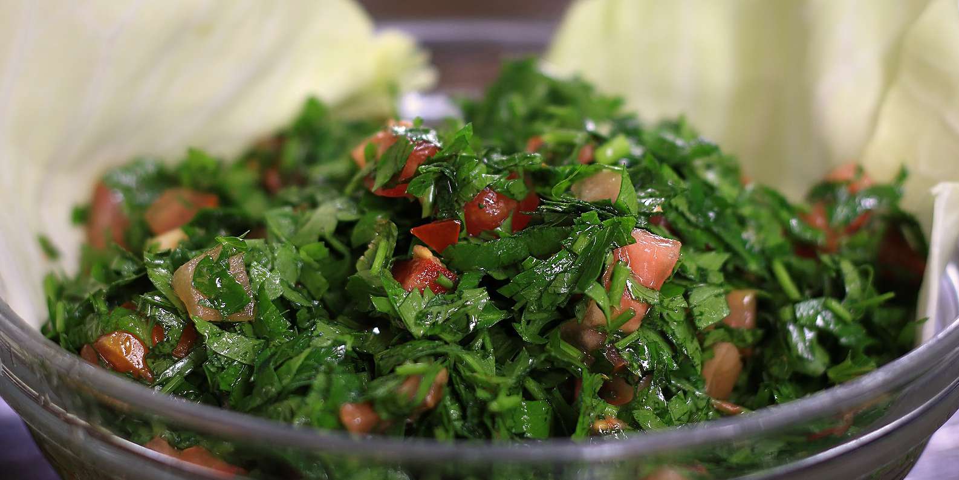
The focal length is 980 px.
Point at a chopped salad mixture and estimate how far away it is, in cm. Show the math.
Position in the image: (487, 275)
Endpoints: (51, 282), (917, 268)
Size in pixels = sqrt((917 - 51)^2 + (282 - 268)^2) = 866 px
Actual size: about 16.5 cm
Distance from the camera = focal length * actual size / size in pixels = 980 * 16.5 / 866 = 18.7 cm
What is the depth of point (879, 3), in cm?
25.2
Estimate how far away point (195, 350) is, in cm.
17.9
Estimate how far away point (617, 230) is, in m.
0.174
